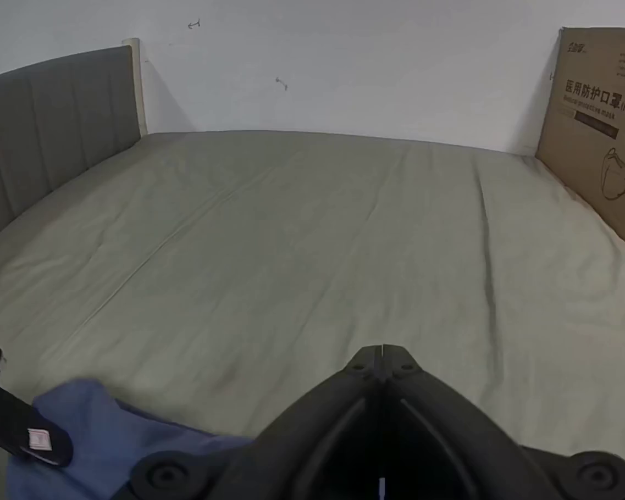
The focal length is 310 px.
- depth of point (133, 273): 41.9 centimeters
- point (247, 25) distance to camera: 83.4 centimeters
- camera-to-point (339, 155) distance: 80.1 centimeters
